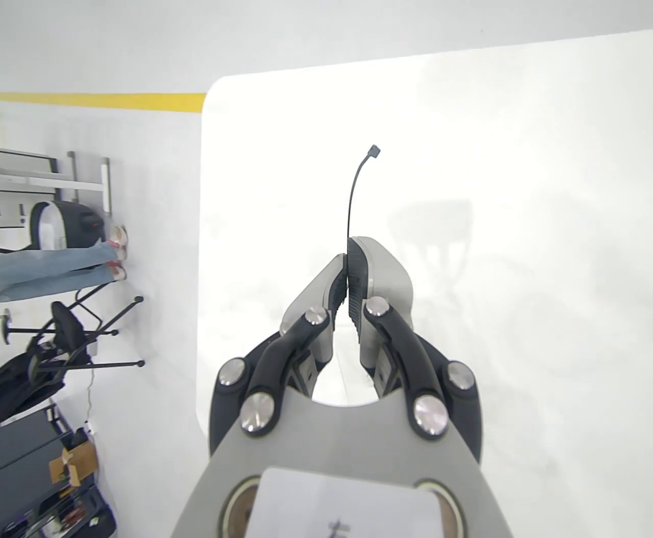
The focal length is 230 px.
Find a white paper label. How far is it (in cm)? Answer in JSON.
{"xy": [296, 503], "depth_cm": 4.6}
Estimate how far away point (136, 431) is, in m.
2.291
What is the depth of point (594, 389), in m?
0.167
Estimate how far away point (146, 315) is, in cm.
191.9
